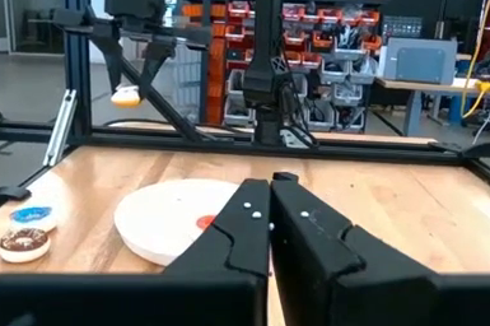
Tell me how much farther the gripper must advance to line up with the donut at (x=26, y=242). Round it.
approx. 0.26 m
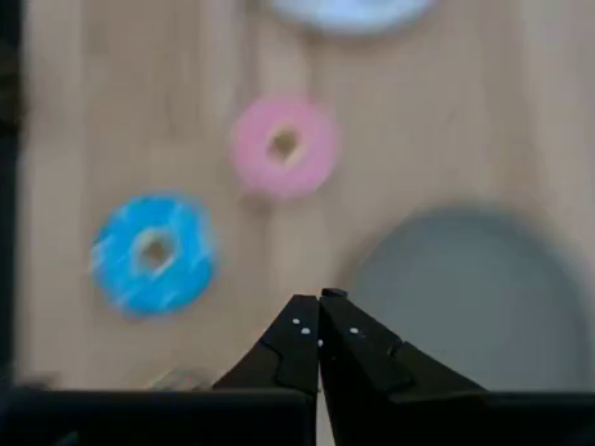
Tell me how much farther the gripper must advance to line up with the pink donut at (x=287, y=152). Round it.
approx. 0.21 m
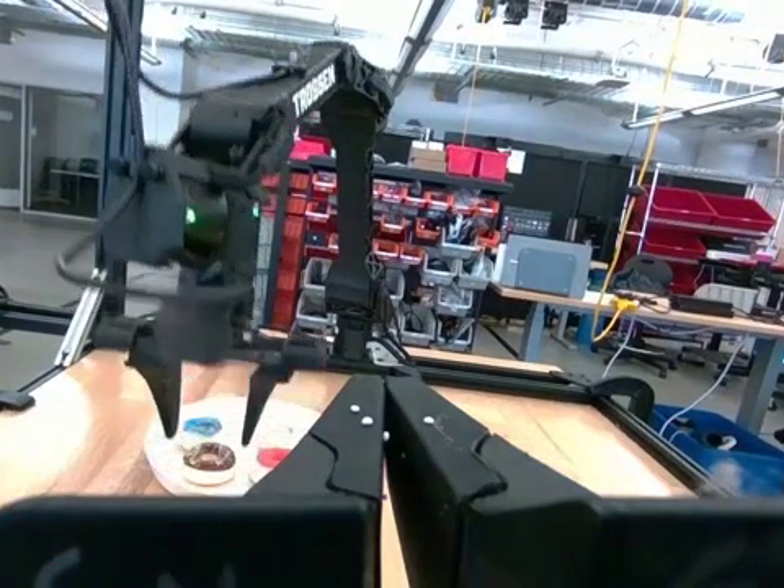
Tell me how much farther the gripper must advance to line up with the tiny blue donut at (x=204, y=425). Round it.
approx. 0.34 m
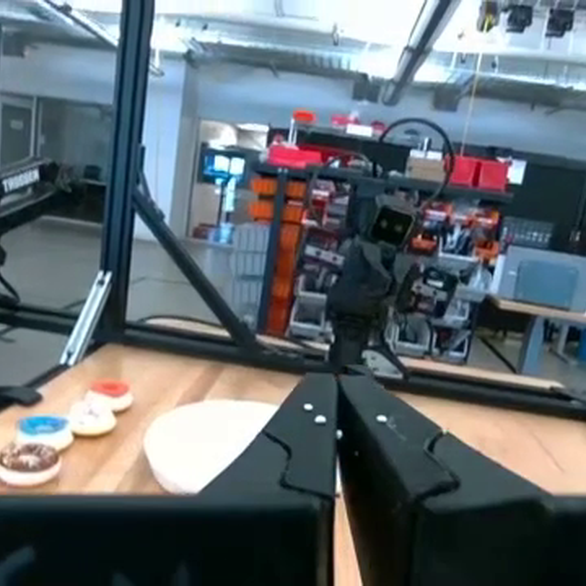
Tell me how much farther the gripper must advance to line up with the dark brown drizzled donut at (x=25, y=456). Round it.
approx. 0.26 m
